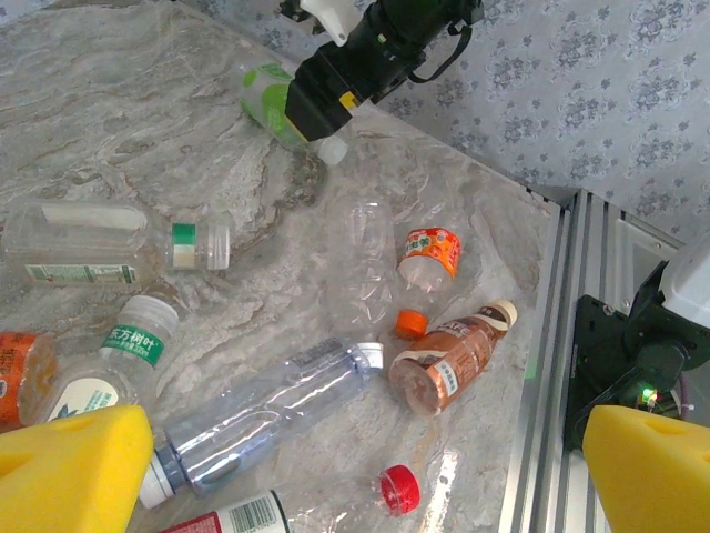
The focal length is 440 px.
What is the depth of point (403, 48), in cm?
35.8
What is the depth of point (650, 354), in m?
0.380
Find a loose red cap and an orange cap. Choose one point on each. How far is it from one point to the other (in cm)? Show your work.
Loose red cap: at (399, 489), depth ≈ 31.2 cm
Orange cap: at (411, 324), depth ≈ 40.9 cm
Difference across the image ≈ 10.8 cm
Depth difference = 40.9 - 31.2 = 9.7 cm
Total distance = √(difference across the image² + depth difference²) = √(10.8² + 9.7²) = 14.5 cm
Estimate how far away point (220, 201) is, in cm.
45.6
